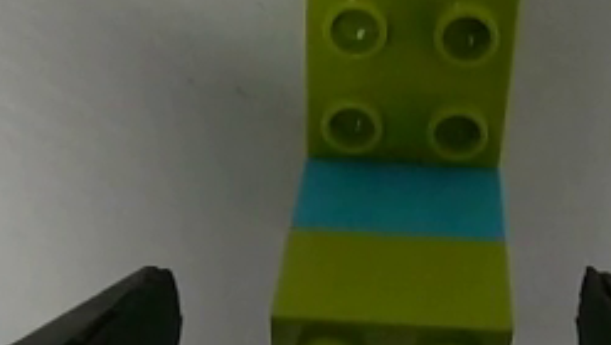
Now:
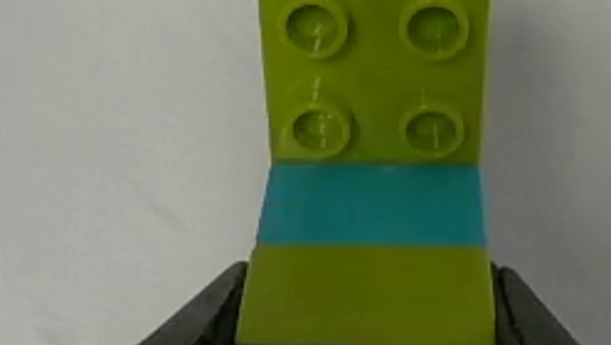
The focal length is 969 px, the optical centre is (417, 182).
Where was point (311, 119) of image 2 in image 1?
moved
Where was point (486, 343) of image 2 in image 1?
on the gripper
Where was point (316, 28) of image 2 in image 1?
moved
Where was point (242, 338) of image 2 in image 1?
on the gripper
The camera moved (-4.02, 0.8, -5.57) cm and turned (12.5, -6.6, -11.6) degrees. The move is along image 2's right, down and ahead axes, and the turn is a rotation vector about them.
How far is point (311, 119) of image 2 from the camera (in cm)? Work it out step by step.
Same point in image 1: it moved, so can't triangulate
Estimated depth ≈ 14.3 cm
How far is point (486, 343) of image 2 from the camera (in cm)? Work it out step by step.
Same point in image 1: it moves with the camera, so can't triangulate
Estimated depth ≈ 11.8 cm
